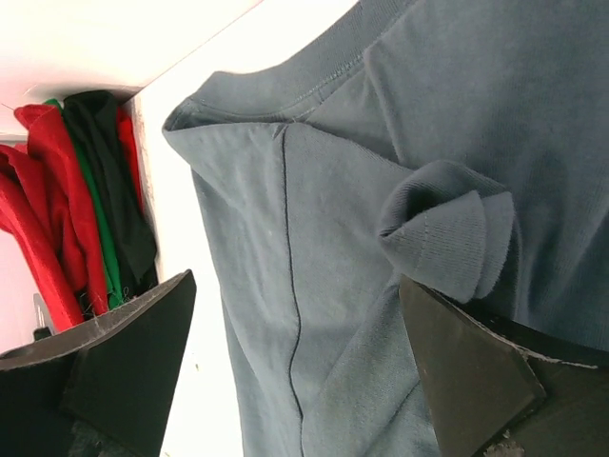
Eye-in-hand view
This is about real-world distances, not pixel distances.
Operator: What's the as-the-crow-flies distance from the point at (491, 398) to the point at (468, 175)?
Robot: 68 mm
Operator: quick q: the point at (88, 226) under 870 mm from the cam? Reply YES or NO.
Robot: YES
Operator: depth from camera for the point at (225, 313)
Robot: 272 mm
